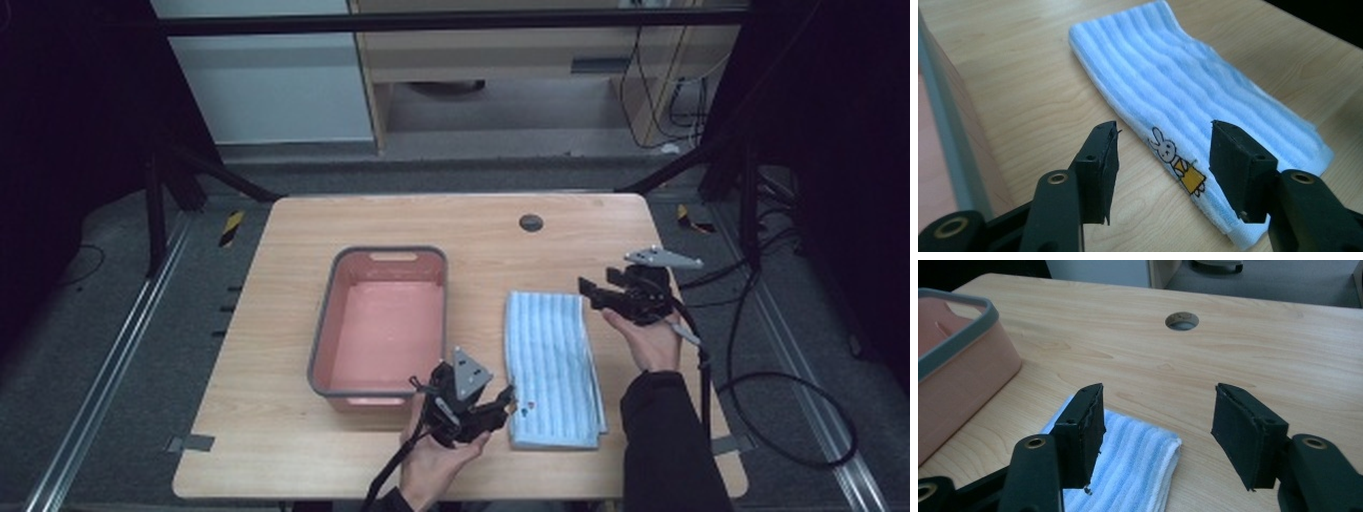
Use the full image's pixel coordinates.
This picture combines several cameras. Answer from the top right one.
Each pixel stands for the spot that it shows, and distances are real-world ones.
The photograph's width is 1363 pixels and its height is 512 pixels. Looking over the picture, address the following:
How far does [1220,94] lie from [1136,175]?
0.115m

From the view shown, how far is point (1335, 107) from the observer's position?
0.237 m

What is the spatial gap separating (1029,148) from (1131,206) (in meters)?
0.099

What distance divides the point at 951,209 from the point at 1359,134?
0.354 metres

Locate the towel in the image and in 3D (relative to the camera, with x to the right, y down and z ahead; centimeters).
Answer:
[1211, 99], at (6.7, -2.6, 21.6)

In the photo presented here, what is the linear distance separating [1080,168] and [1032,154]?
0.453 ft

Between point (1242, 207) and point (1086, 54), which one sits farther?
point (1086, 54)

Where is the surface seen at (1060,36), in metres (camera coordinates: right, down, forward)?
(-0.100, -0.113, 0.285)

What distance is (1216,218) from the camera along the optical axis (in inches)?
6.18

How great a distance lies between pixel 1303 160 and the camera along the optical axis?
0.186m

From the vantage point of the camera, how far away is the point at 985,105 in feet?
0.711

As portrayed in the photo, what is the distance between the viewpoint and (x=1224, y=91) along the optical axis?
224 millimetres

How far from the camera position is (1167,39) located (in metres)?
0.265

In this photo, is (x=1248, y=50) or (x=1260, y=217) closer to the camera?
(x=1260, y=217)

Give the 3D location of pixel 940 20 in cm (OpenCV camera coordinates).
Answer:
(-25.8, -13.6, 29.2)

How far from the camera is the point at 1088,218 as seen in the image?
7.5 centimetres

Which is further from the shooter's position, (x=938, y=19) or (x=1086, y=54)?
(x=938, y=19)

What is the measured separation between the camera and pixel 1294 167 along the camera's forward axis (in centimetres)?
18.2
